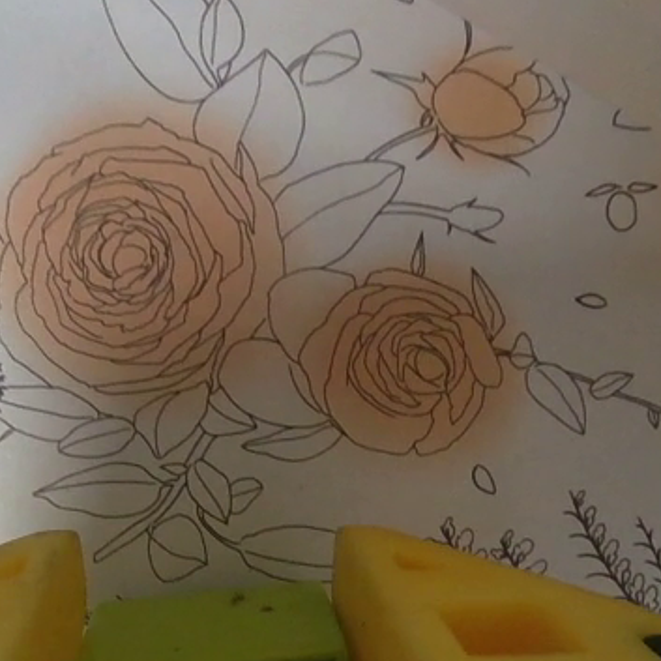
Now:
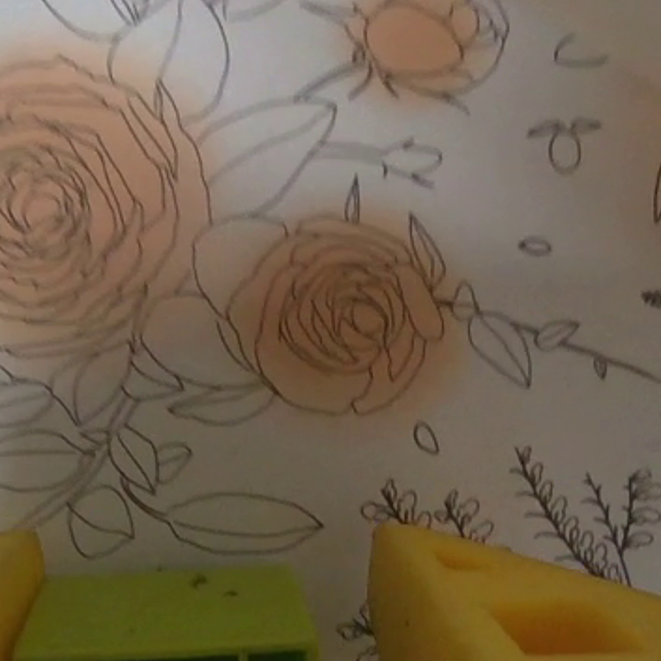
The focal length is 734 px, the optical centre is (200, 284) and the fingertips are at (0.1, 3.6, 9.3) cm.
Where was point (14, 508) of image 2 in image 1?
[98, 533]
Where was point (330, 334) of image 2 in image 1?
[394, 379]
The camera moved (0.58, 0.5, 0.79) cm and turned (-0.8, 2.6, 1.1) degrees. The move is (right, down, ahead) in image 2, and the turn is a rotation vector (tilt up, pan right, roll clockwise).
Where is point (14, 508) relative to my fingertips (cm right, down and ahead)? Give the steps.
Match in image 1: (98, 533)
Lens distortion: small
Without the rotation = (98, 533) rotated by (0.8, -2.6, -1.1) degrees = (69, 526)
Parallax in x = 69 − 14 = 55 px
Pixels from centre = 69 − 200 = -131 px
Depth = (focal length × move right − pixels from centre × move ahead) ÷ parallax = (734 × 0.58 − (-131) × 0.79) ÷ 55 = (425.72 − (-103.49)) ÷ 55 = 529.21 ÷ 55 = 9.6 cm
Right of the camera = (x − centre x) × depth ÷ focal length = (14 − 200) × 9.6 ÷ 734 = -2.4 cm
Down from the camera = (y − centre y) × depth ÷ focal length = (508 − 284) × 9.6 ÷ 734 = 2.9 cm
From the fingertips = (right, down, depth) − fingertips = (-2.4, 2.9, 9.6) − (0.1, 3.6, 9.3) = (-2.5, -0.7, 0.3) cm
Would the fingertips close on that exact spot? maybe
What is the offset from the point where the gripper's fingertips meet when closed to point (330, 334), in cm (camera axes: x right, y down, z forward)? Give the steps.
Match in image 1: (394, 379)
Lens distortion: small
Without the rotation = (394, 379) rotated by (0.8, -2.6, -1.1) degrees = (360, 364)
Parallax in x = 360 − 330 = 30 px
Pixels from centre = 360 − 200 = 160 px
Depth = (focal length × move right − pixels from centre × move ahead) ÷ parallax = (734 × 0.58 − 160 × 0.79) ÷ 30 = (425.72 − 126.4) ÷ 30 = 299.32 ÷ 30 = 10.0 cm
Right of the camera = (x − centre x) × depth ÷ focal length = (330 − 200) × 10.0 ÷ 734 = 1.8 cm
Down from the camera = (y − centre y) × depth ÷ focal length = (334 − 284) × 10.0 ÷ 734 = 0.7 cm
From the fingertips = (right, down, depth) − fingertips = (1.8, 0.7, 10.0) − (0.1, 3.6, 9.3) = (1.7, -2.9, 0.7) cm
Would the fingertips close on that exact spot? no
